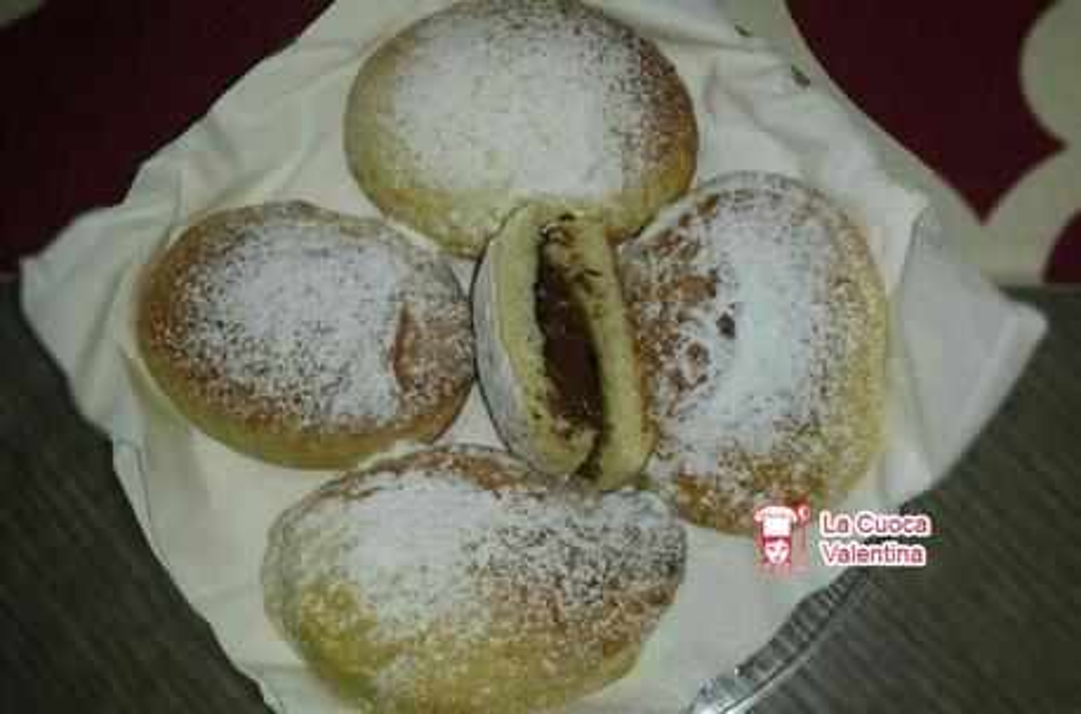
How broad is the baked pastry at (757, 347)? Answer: The breadth of the baked pastry at (757, 347) is about 0.060 meters.
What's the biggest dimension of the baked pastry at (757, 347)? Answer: In the real world, the longest dimension of the baked pastry at (757, 347) is about 0.090 meters.
